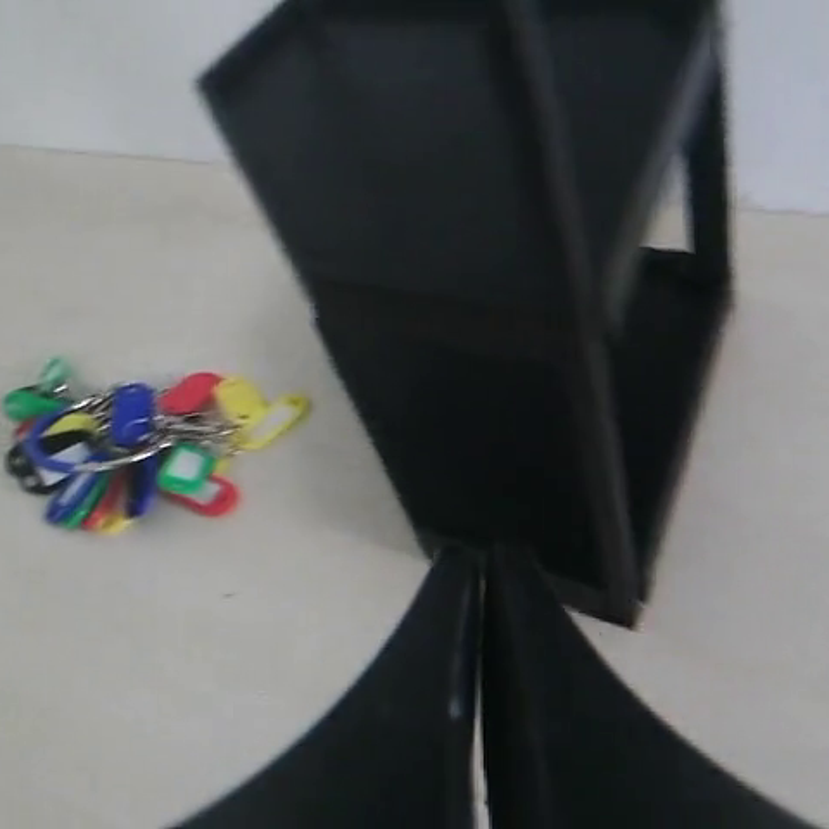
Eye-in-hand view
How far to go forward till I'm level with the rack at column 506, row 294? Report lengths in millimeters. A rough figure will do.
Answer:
155 millimeters
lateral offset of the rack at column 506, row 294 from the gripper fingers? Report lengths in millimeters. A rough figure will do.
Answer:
right by 9 millimeters
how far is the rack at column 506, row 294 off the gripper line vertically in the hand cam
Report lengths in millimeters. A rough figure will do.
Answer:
up by 4 millimeters
